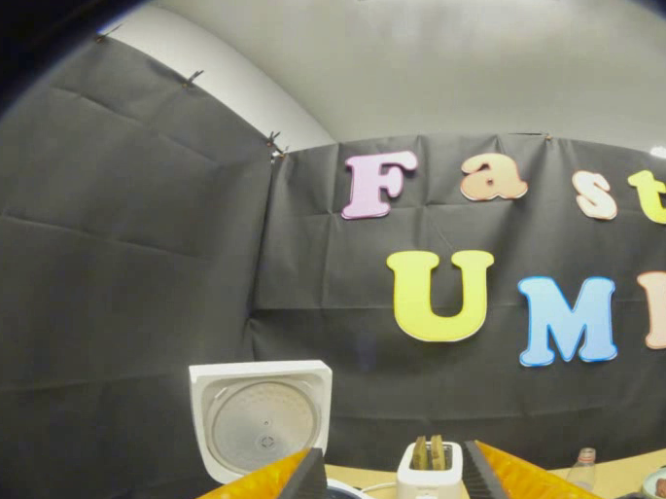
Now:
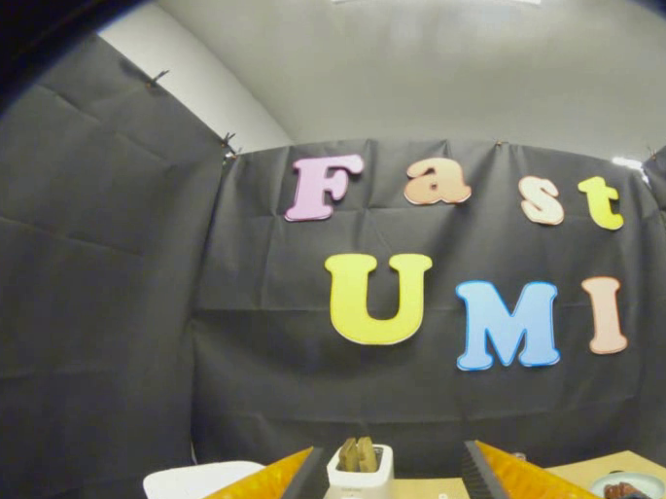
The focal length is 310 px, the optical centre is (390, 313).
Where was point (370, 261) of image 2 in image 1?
[432, 258]
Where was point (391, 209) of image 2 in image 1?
[449, 206]
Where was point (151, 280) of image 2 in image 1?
[217, 281]
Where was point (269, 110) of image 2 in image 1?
[307, 109]
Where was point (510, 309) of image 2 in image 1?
[571, 305]
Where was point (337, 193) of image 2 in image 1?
[393, 190]
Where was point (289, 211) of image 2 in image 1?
[345, 209]
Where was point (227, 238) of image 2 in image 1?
[288, 237]
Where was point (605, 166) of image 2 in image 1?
[651, 160]
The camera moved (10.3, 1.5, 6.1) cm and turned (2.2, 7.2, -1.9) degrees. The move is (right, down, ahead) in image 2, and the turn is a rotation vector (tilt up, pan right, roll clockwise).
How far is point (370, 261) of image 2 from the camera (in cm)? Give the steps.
Same point in image 1: (432, 258)
Lens distortion: too large to triangulate
Depth by eye ≈ 104.7 cm
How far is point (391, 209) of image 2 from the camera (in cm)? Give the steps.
Same point in image 1: (449, 206)
Lens distortion: too large to triangulate
Depth by eye ≈ 110.0 cm
